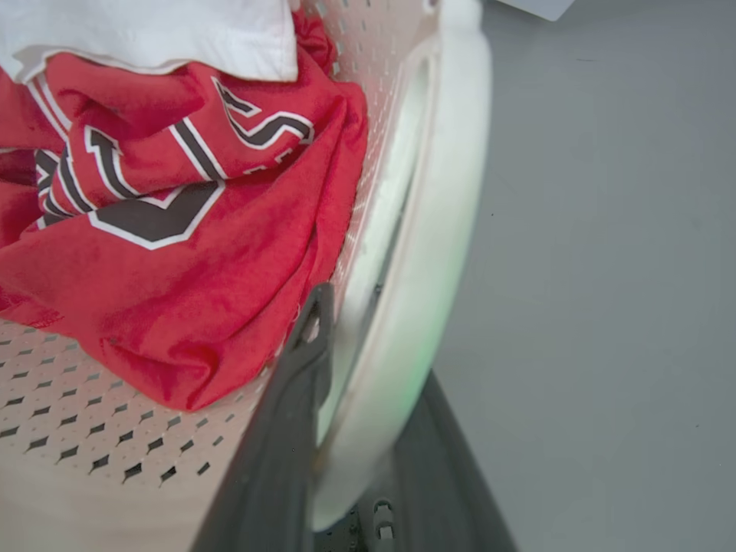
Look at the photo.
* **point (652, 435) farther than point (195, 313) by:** 7.7 inches.
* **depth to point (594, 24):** 16.4 inches.
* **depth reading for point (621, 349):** 16.2 inches.
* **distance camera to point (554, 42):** 16.3 inches.
